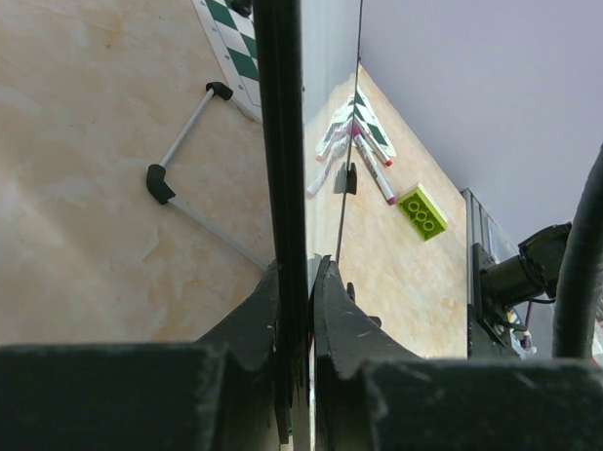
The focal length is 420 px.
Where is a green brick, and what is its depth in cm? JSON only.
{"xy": [422, 212], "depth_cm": 54.0}
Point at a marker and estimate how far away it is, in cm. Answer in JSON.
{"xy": [373, 169], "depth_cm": 53.9}
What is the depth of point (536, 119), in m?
0.783
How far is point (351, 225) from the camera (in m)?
0.424
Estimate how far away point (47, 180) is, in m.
0.211
